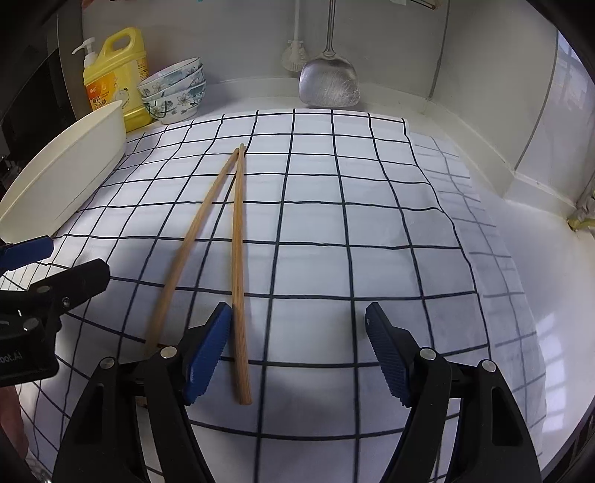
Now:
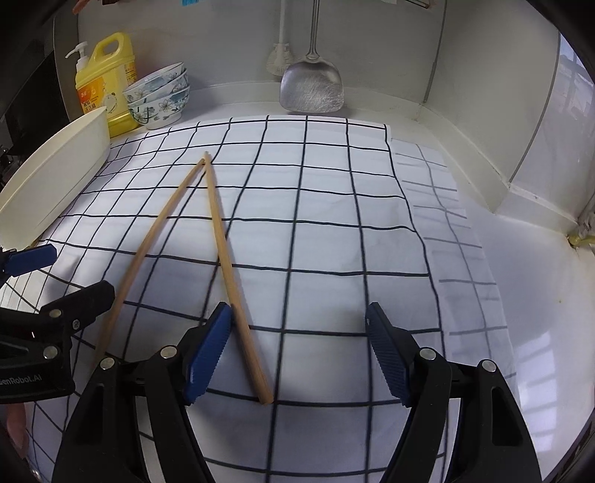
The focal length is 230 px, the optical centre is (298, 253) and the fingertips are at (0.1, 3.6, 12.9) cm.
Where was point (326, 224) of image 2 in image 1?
[370, 205]
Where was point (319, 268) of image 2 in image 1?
[372, 243]
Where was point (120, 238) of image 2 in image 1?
[160, 224]
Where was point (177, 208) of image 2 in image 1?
[221, 193]
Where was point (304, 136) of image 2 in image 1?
[332, 129]
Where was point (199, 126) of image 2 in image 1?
[225, 118]
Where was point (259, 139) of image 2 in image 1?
[289, 130]
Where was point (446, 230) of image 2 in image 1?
[466, 212]
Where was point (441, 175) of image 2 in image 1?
[455, 164]
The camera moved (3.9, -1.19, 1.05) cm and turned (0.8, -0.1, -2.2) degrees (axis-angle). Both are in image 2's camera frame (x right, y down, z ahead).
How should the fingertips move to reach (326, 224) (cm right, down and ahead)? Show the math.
Match in image 1: (370, 205)
Lens distortion: too large to triangulate
Depth by eye ~ 16.3 cm
Right of the camera = (x - centre x) * depth / focal length = (326 - 298) * 16.3 / 230 = 2.0 cm
Down from the camera = (y - centre y) * depth / focal length = (224 - 253) * 16.3 / 230 = -2.1 cm
From the fingertips = (right, down, depth) - fingertips = (2.0, -2.1, 16.3) - (0.1, 3.6, 12.9) = (1.9, -5.7, 3.4) cm
Would the fingertips close on that exact spot? no
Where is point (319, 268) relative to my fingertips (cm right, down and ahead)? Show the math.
Match in image 1: (372, 243)
Lens distortion: small
With the camera's turn undone = (372, 243) rotated by (-0.8, 0.1, 2.2) degrees = (373, 249)
Shift in x = 373 - 319 = 54 px
Pixels from centre = 373 - 298 = 75 px
Depth = (focal length * move right - pixels from centre * move ahead) / shift = (230 * 3.9 - 75 * 1.05) / 54 = (897 - 78.75) / 54 = 818.25 / 54 = 15.2 cm
Right of the camera = (x - centre x) * depth / focal length = (319 - 298) * 15.2 / 230 = 1.4 cm
Down from the camera = (y - centre y) * depth / focal length = (268 - 253) * 15.2 / 230 = 1.0 cm
From the fingertips = (right, down, depth) - fingertips = (1.4, 1.0, 15.2) - (0.1, 3.6, 12.9) = (1.3, -2.6, 2.3) cm
Would the fingertips close on that exact spot? no
